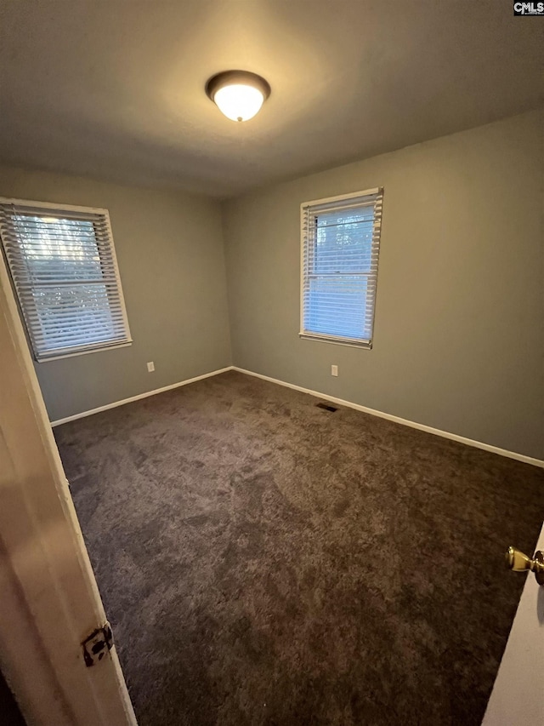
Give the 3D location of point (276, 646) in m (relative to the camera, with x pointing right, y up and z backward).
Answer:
(0.02, -1.14, -1.16)

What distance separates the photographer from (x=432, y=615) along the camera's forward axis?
125cm

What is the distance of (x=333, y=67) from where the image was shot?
137cm

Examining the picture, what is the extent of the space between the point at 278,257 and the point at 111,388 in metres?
2.43

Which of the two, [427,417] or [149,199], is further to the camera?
[149,199]

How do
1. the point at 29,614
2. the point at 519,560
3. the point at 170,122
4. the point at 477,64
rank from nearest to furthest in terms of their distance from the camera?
1. the point at 29,614
2. the point at 519,560
3. the point at 477,64
4. the point at 170,122

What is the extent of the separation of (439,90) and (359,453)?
7.67ft

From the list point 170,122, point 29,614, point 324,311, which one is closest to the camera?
point 29,614

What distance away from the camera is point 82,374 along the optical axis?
3072mm

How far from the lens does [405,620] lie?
1.24m

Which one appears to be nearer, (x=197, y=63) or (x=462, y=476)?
(x=197, y=63)

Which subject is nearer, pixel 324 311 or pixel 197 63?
pixel 197 63

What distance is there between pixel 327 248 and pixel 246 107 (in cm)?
161

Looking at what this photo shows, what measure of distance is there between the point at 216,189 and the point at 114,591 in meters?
3.60

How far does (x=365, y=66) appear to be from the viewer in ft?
4.51

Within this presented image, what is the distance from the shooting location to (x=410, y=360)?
8.57 feet

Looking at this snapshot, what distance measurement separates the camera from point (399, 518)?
1.74 metres

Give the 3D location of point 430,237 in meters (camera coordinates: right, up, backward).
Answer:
(1.25, 0.98, -2.28)

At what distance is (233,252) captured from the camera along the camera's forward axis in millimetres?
3852

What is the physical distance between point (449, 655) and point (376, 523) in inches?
24.4

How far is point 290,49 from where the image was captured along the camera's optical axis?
127 centimetres

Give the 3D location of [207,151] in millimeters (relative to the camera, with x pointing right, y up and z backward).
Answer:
(-499, 1640, -2254)

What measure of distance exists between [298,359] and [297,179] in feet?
6.31
